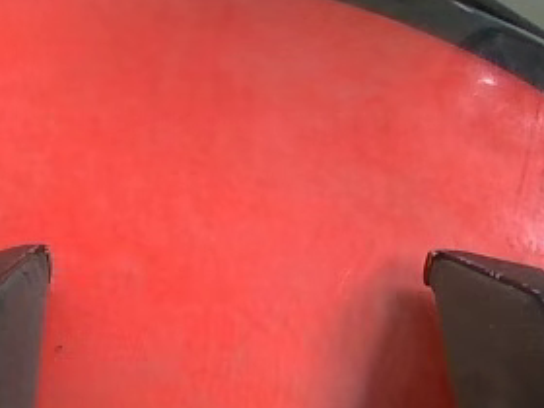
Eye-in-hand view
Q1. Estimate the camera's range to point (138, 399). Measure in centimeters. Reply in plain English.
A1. The depth of point (138, 399) is 9.8 cm.

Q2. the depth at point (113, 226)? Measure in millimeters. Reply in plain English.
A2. In this image, the depth of point (113, 226) is roughly 114 mm.

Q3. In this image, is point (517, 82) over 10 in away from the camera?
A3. no

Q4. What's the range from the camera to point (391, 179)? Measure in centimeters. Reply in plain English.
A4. Point (391, 179) appears at a camera distance of 12.4 cm.

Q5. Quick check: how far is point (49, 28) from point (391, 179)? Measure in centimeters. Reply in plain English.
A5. Measured point to point, point (49, 28) and point (391, 179) are 6.6 cm apart.

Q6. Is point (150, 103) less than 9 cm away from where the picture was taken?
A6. no

